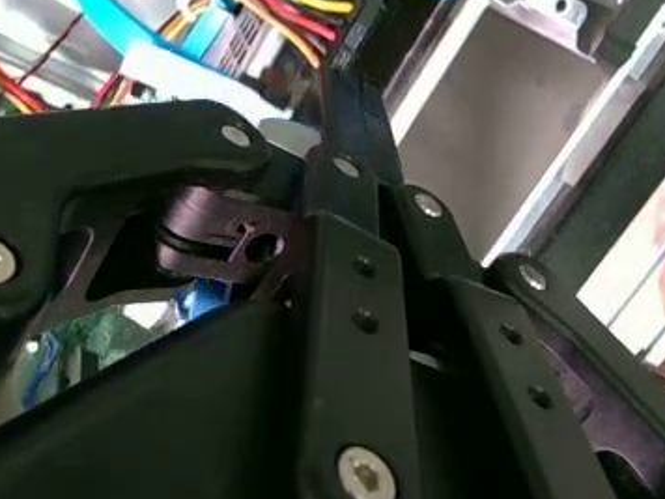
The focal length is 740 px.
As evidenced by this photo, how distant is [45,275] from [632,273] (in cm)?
42.9

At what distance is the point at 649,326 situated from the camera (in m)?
0.474

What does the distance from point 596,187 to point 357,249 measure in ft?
0.372

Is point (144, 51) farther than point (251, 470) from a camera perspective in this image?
Yes

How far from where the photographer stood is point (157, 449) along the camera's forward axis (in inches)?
2.70

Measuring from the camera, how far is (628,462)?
10.6 cm

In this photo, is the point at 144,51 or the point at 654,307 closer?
the point at 144,51

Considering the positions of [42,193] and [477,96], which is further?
[477,96]

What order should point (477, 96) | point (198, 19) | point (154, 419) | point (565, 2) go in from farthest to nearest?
point (477, 96)
point (198, 19)
point (565, 2)
point (154, 419)

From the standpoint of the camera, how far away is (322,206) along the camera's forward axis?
0.370 ft

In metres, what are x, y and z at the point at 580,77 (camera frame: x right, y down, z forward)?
(0.074, -0.052, 0.222)

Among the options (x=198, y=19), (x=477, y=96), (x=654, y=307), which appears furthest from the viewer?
(x=654, y=307)

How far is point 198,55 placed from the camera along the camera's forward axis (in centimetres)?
24.1

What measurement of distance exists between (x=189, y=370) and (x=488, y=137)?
20.3 cm

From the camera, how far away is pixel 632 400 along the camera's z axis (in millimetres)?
106

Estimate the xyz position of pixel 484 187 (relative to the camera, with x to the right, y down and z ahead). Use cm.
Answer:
(5.1, -2.1, 25.4)

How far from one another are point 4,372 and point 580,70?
19.6cm

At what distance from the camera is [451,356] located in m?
0.100

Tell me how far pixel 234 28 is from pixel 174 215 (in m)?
0.127

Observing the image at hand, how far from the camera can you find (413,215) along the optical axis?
0.128 meters

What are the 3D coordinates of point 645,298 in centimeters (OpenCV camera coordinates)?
(18.8, 2.8, 46.2)

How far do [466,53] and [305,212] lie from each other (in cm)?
20.5

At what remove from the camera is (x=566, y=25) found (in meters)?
0.184
